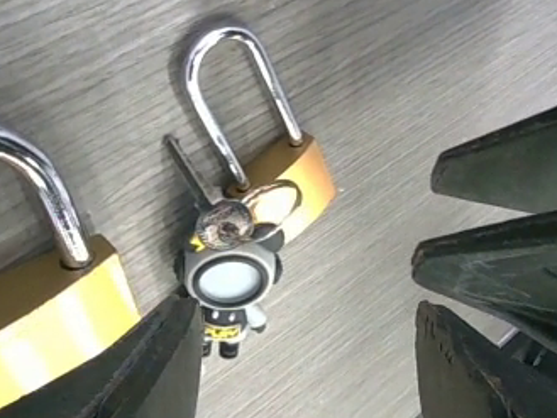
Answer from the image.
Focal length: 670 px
> Which is the far one, the point at (122, 381) or the point at (253, 5)?
The point at (253, 5)
> Need depth of the point at (275, 241) from the camera.
19.9 cm
> Checking: how far is the point at (359, 9) from my camera right now?
19.5 cm
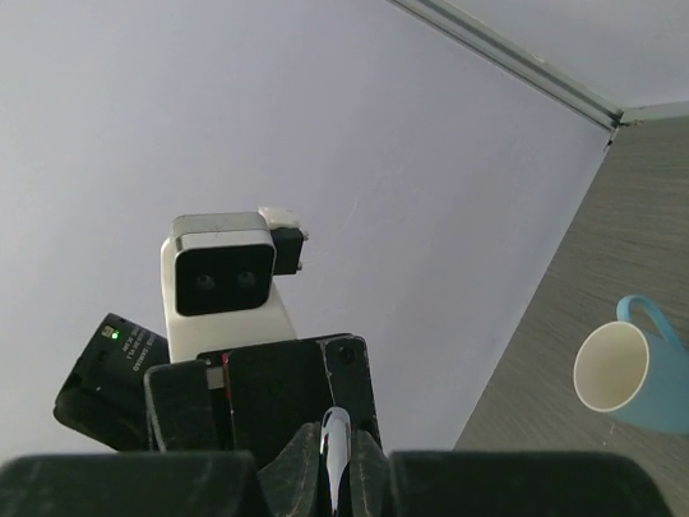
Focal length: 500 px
> Which is the far one, the point at (556, 118) or the point at (655, 448)?
The point at (556, 118)
> Need depth of the point at (443, 59) from the camera.
68.7 cm
> Checking: how far is the point at (387, 224) from my camera right now?
70.7 cm
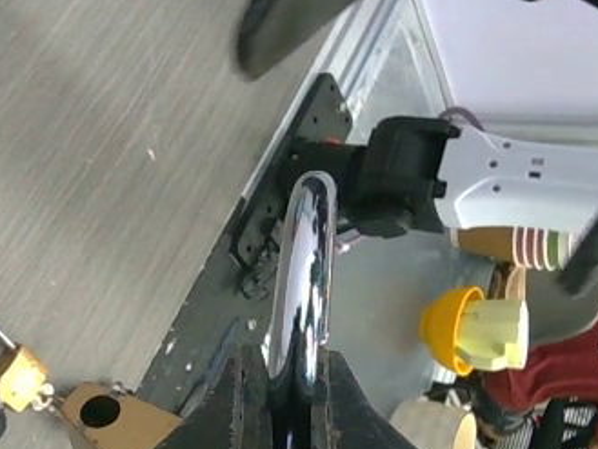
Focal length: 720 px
> Which is the far one, the point at (586, 393) or the point at (544, 168)?
The point at (586, 393)
> Need depth of the point at (551, 228) from the camera.
50.3 cm
> Checking: how far is the point at (2, 222) from my camera right now?
38.8 cm
